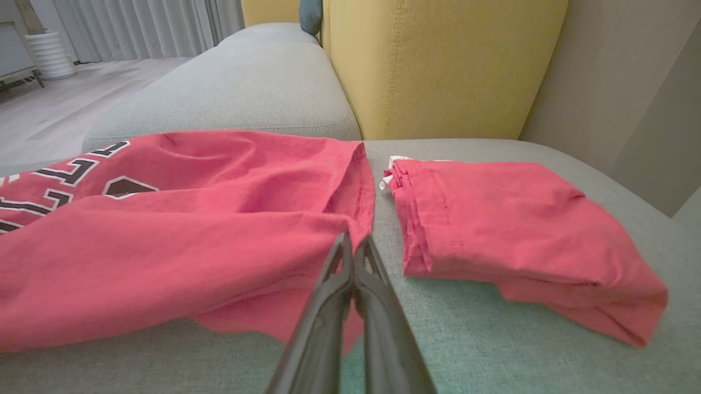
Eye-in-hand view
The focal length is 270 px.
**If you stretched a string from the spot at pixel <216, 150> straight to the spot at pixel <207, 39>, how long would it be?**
Roughly 360.3 cm.

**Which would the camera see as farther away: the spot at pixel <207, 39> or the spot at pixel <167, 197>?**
Looks like the spot at pixel <207, 39>.

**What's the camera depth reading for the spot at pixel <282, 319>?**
14.0 cm, roughly.

